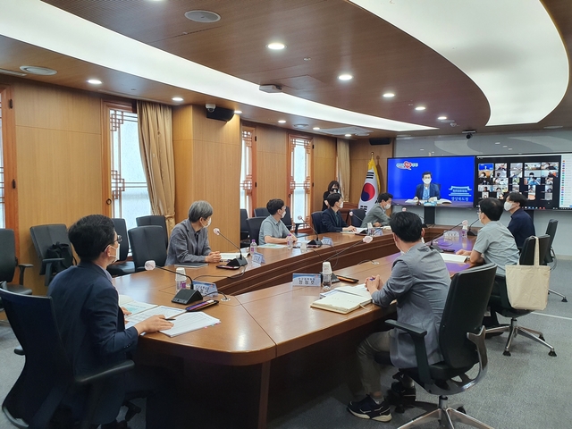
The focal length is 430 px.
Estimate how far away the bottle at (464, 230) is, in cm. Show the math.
Edge pixels: (465, 220), (464, 238)
Actual size across the line of sight ≈ 25.5 cm
Size in pixels = √((465 - 464)² + (238 - 220)²) = 18 px
Distance = focal length × actual size / size in pixels = 430 × 25.5 / 18 = 609.2 cm
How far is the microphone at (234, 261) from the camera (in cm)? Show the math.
Edge pixels: (217, 228), (233, 267)
Actual size across the line of sight ≈ 40.8 cm
Size in pixels = √((233 - 217)² + (267 - 228)²) = 42 px
Distance = focal length × actual size / size in pixels = 430 × 40.8 / 42 = 417.7 cm
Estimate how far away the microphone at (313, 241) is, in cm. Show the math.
Edge pixels: (300, 215), (313, 247)
Actual size across the line of sight ≈ 41.5 cm
Size in pixels = √((313 - 300)² + (247 - 215)²) = 35 px
Distance = focal length × actual size / size in pixels = 430 × 41.5 / 35 = 509.9 cm
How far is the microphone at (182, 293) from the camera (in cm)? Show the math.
Edge pixels: (151, 260), (188, 304)
Actual size across the line of sight ≈ 35.1 cm
Size in pixels = √((188 - 151)² + (304 - 260)²) = 57 px
Distance = focal length × actual size / size in pixels = 430 × 35.1 / 57 = 264.8 cm
